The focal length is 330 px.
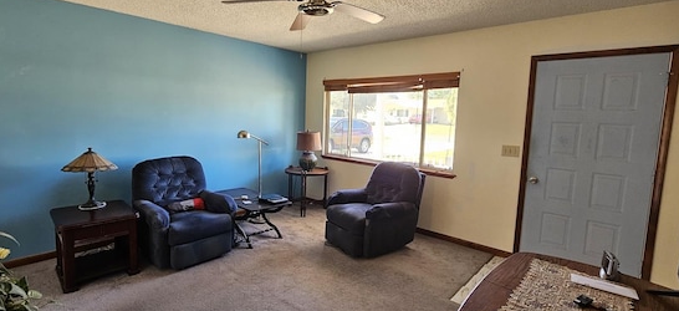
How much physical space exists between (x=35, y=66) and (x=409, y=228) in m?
3.76

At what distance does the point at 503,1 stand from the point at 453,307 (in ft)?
7.91

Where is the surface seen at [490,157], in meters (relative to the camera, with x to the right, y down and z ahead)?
(1.58, 0.02, 3.53)

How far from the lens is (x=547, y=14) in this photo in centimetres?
295

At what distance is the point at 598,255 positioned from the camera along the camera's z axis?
3007mm

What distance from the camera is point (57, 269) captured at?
2.79 m

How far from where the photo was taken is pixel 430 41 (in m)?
3.85

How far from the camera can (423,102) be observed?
4.04 metres

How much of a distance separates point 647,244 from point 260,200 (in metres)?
3.48

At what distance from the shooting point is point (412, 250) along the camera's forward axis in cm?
357

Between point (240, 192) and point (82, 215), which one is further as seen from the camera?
point (240, 192)

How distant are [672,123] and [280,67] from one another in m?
4.20

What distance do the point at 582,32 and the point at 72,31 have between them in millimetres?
4546

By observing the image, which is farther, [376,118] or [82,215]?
[376,118]

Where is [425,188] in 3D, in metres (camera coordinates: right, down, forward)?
(1.04, 0.39, 4.04)

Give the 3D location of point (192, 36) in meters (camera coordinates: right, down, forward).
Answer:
(-1.70, -1.37, 3.78)

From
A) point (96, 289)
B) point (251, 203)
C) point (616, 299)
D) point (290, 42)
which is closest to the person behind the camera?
point (616, 299)

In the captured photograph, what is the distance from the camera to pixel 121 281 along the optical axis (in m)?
2.71

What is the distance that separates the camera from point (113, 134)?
10.9ft

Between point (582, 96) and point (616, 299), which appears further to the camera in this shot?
point (582, 96)

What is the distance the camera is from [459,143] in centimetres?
375

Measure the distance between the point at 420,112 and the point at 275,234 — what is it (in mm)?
2269

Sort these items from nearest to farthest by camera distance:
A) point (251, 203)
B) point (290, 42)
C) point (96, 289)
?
point (96, 289)
point (251, 203)
point (290, 42)
